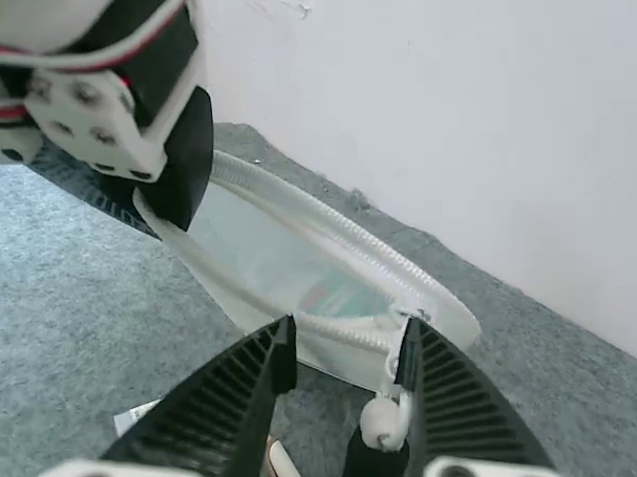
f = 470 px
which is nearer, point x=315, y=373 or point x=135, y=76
Point x=135, y=76.

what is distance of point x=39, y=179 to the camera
Roughly 0.506 m.

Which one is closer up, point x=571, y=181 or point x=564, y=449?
Closer: point x=564, y=449

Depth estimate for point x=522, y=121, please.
I'd estimate 0.411 m.

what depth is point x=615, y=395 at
About 0.359 m from the camera.

